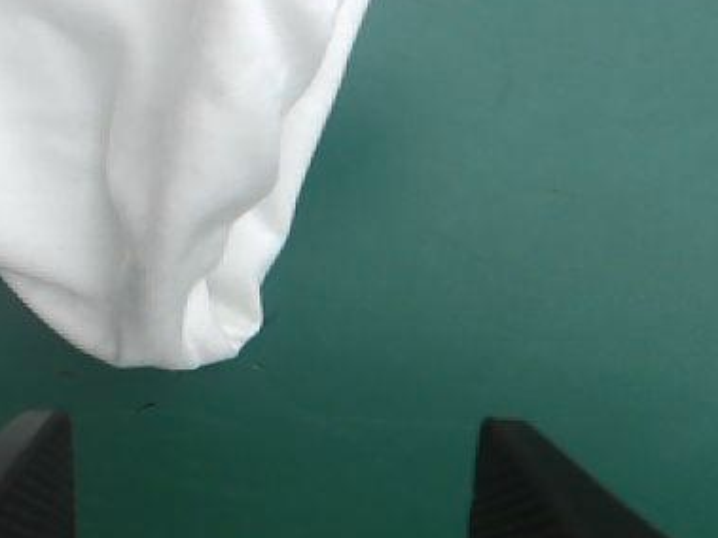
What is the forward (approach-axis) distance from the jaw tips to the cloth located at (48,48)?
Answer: 3.2 inches
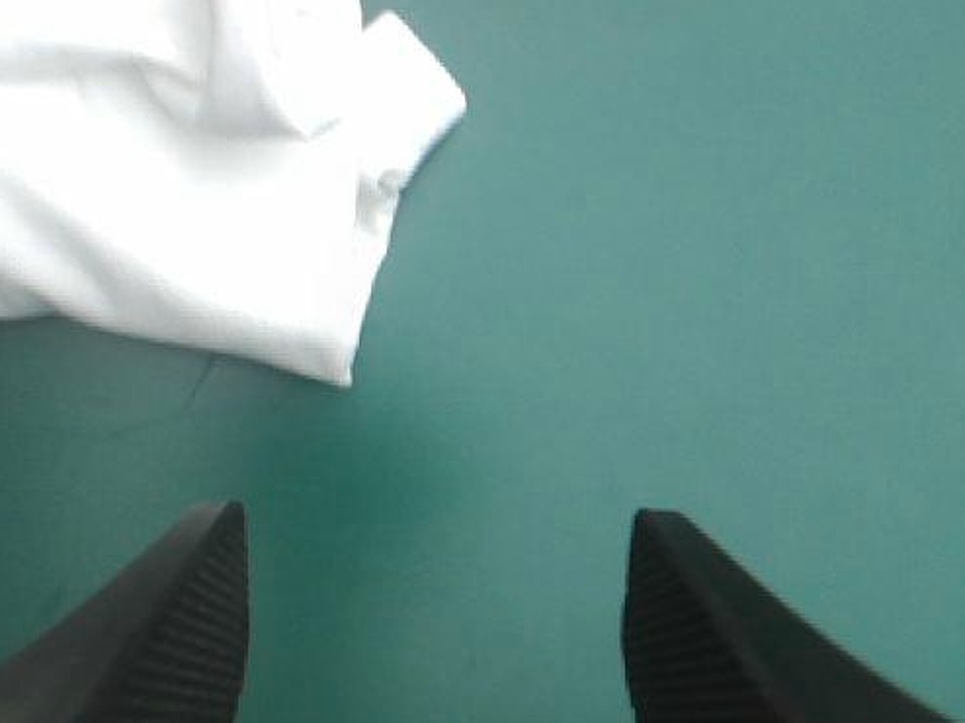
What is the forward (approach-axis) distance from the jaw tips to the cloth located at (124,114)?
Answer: 5.3 inches
